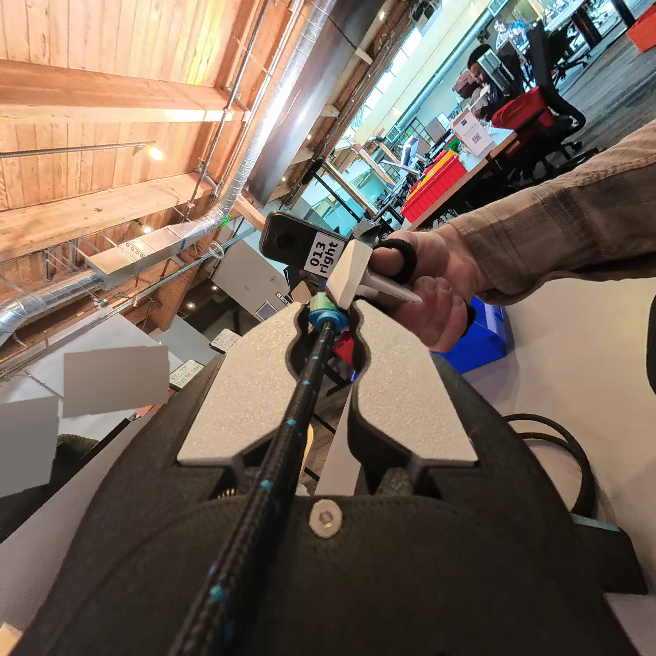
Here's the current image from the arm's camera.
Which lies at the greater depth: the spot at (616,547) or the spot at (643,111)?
The spot at (643,111).
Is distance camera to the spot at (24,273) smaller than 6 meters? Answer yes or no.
Yes.
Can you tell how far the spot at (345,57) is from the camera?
3.37 meters.
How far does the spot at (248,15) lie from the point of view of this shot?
3.05 meters.
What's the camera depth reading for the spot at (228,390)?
0.08 meters.
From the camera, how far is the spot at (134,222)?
4.09 meters.
